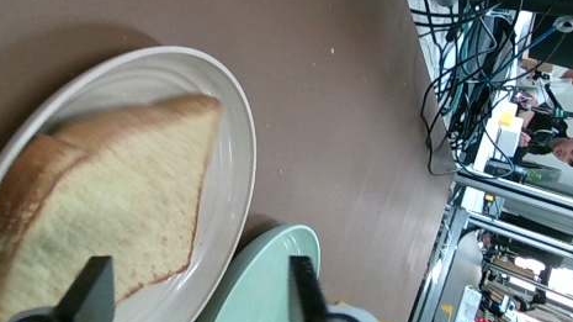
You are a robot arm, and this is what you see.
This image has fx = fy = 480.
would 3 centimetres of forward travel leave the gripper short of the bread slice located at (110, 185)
Yes.
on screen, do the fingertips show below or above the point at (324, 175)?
In the photo, the fingertips are below the point at (324, 175).
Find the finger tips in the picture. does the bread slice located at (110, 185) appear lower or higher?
The bread slice located at (110, 185) is higher in the picture.
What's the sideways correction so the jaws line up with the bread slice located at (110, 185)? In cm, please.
The lateral offset of the bread slice located at (110, 185) from the gripper fingertips is 4.7 centimetres to the left.
